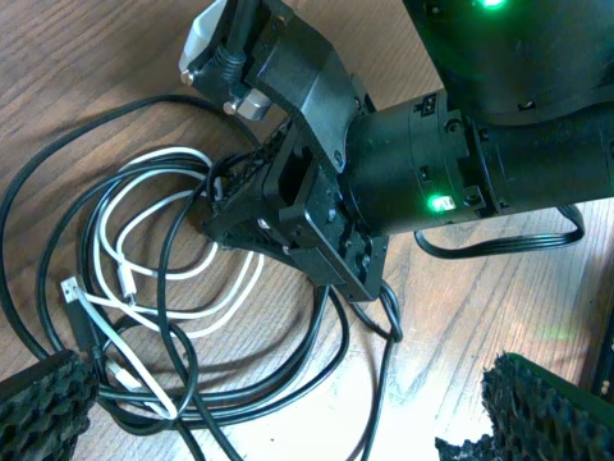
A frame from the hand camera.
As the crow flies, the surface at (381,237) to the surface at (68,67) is 22.0 cm.
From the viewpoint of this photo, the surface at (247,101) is 16.6 cm away.
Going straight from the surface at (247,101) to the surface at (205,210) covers 11.5 cm.
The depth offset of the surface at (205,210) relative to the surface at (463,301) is -6.3 cm.
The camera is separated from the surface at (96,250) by 23.2 cm.
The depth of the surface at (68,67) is 25.4 cm.
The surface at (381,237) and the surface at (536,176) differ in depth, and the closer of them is the surface at (536,176).
